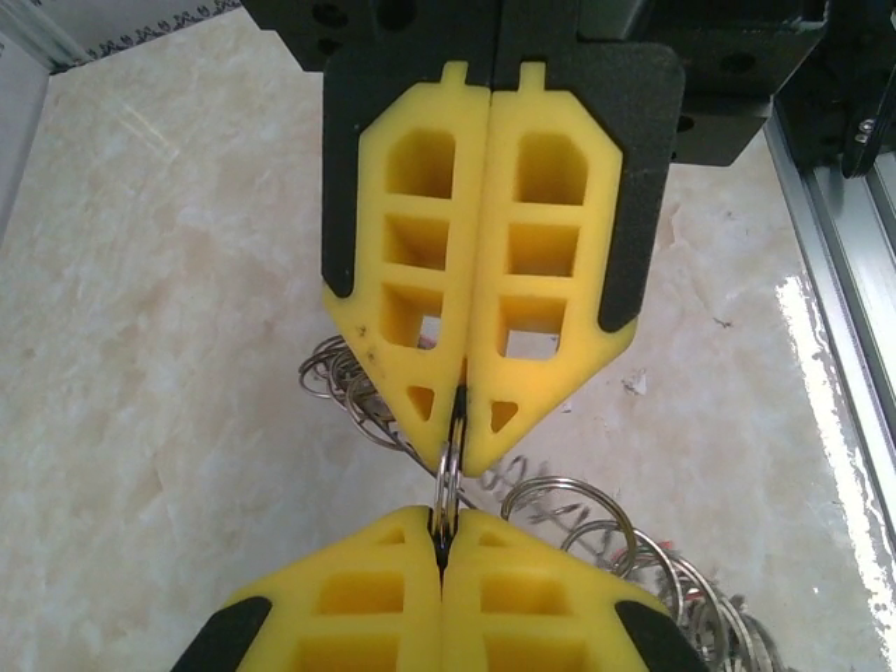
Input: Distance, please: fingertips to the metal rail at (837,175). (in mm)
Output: 356 millimeters
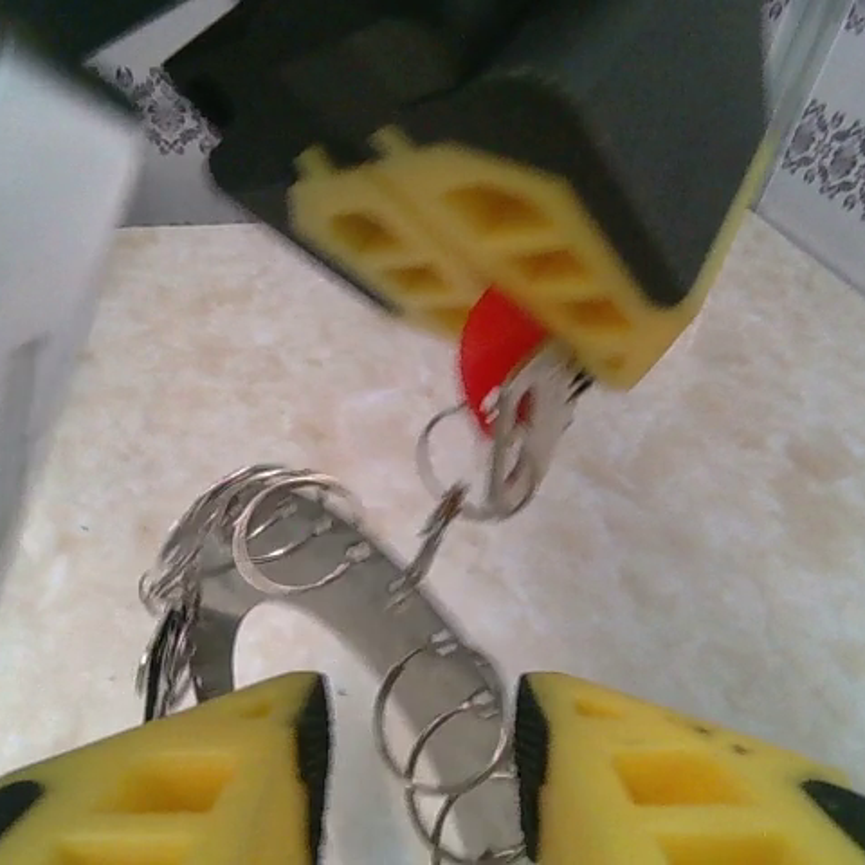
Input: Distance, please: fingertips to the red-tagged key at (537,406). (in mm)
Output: 43 millimeters
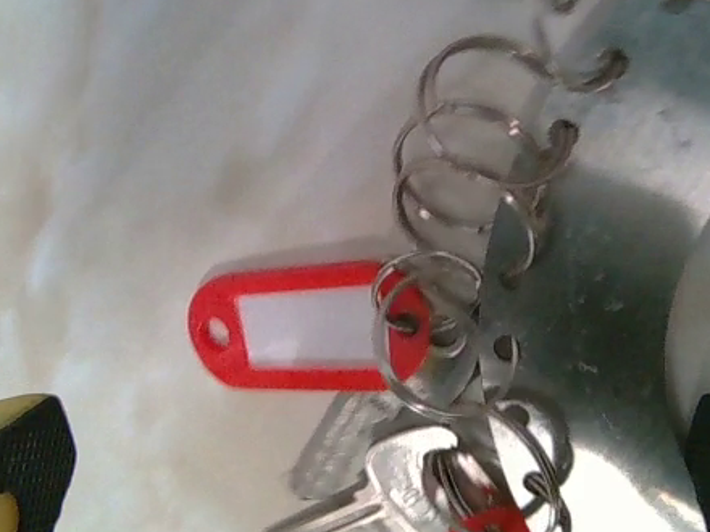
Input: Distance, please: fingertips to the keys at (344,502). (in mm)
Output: 36 millimeters
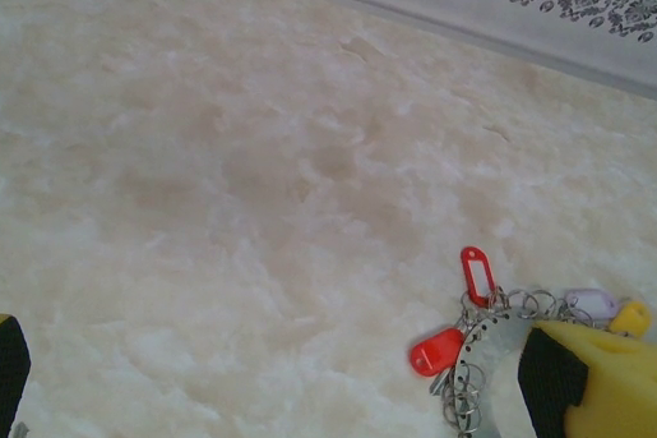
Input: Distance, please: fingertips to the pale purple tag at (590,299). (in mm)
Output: 410 millimeters
